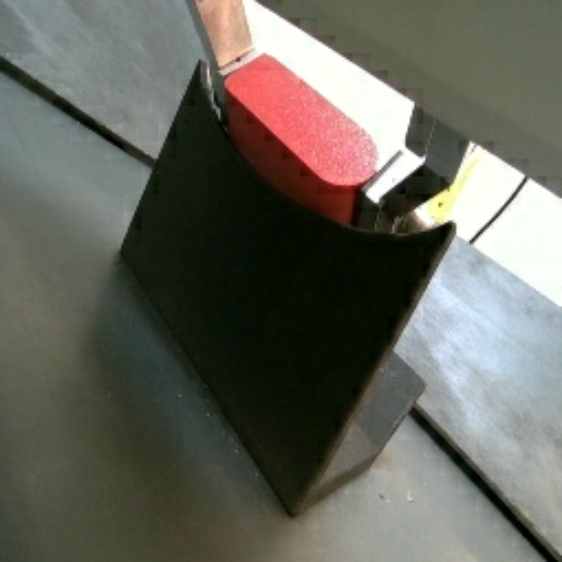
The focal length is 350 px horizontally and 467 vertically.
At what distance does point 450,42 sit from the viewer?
0.077 meters

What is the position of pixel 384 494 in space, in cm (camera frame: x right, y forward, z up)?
(4.4, 14.7, -6.9)

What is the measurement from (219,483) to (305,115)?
12.3 cm

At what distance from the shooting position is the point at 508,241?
57.8 cm

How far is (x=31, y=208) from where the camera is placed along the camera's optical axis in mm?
134

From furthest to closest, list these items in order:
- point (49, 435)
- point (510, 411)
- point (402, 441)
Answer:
1. point (510, 411)
2. point (402, 441)
3. point (49, 435)

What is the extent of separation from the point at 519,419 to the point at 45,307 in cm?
33.7

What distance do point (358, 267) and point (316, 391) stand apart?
0.030m

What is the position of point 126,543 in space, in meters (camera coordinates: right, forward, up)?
(-0.028, 0.062, -0.036)

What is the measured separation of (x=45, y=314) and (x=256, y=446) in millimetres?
68

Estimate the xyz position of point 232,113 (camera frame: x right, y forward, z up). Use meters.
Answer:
(-0.024, 0.172, 0.063)

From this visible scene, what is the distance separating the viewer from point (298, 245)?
0.111 meters

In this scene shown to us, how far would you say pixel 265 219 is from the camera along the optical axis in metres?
0.119

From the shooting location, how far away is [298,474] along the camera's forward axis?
10.1 centimetres

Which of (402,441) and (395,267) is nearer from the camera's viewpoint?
(395,267)

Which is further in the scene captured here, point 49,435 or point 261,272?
point 261,272

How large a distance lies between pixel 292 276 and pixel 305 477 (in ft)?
0.149

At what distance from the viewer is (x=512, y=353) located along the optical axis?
32.5 centimetres

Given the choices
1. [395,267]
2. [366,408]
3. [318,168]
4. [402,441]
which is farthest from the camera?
[402,441]

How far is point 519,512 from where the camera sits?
249mm

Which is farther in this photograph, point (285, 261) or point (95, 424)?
point (285, 261)

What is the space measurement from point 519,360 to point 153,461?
1.142 feet

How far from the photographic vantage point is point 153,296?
14.4 cm
